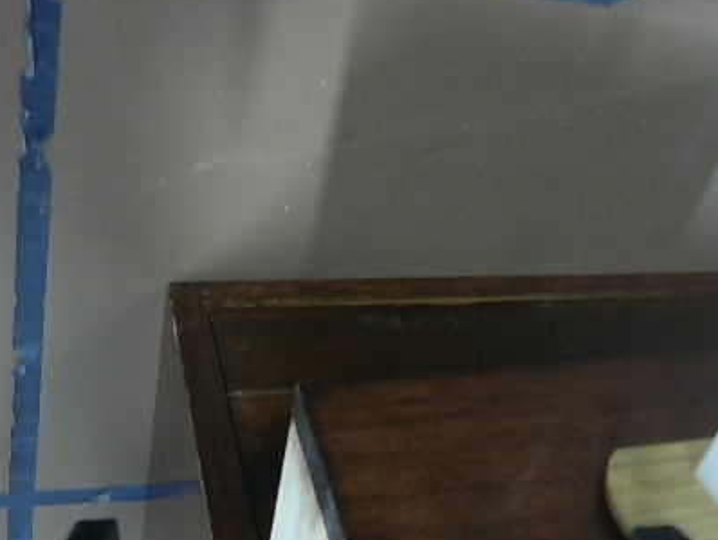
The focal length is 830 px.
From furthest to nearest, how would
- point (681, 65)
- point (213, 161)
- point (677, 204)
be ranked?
point (677, 204) → point (681, 65) → point (213, 161)

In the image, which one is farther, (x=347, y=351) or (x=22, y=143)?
(x=347, y=351)

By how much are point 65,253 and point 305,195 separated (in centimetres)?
8.3

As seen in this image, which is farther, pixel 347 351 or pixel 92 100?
pixel 347 351

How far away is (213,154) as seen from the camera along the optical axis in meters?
0.266

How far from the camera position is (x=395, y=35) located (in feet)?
0.845

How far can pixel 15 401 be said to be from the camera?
308mm

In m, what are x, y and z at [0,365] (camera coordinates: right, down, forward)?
(-0.129, 0.035, 0.295)

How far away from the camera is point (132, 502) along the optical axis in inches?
14.31

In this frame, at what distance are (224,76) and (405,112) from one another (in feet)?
0.205

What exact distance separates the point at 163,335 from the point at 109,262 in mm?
38

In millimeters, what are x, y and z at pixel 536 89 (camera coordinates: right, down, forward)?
(60, -62, 286)

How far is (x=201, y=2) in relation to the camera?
0.233 metres

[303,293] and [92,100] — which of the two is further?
[303,293]

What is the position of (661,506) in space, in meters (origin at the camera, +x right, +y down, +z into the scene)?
(0.077, 0.060, 0.221)

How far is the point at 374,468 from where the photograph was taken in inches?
8.42

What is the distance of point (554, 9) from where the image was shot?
0.268 meters

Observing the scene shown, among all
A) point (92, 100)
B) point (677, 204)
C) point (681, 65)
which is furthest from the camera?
point (677, 204)

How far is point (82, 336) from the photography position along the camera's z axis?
0.976ft

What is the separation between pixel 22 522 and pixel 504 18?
280 mm

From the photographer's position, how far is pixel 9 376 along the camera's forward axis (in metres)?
0.300

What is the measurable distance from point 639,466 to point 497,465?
0.129 ft

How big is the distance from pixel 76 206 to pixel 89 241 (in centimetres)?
1.4
